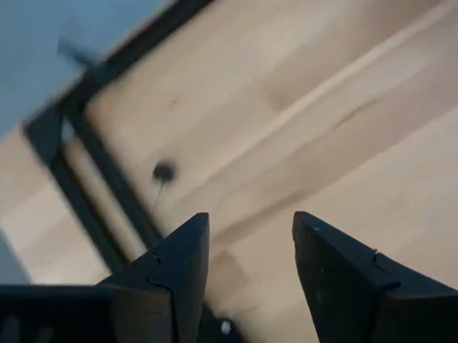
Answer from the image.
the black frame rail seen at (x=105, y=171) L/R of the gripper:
left
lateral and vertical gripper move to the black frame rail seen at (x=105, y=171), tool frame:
left 138 millimeters; down 62 millimeters
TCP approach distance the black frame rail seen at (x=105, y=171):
236 millimeters
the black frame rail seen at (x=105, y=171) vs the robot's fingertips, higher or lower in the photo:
higher
